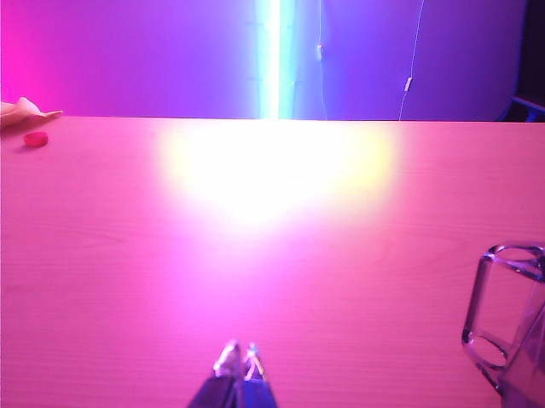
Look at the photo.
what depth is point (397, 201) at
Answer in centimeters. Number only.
45.6
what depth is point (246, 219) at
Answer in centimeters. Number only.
42.5
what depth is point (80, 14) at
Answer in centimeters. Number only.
171.8
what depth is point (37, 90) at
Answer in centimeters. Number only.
189.7
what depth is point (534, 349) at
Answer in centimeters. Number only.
19.0
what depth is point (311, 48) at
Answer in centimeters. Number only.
181.8
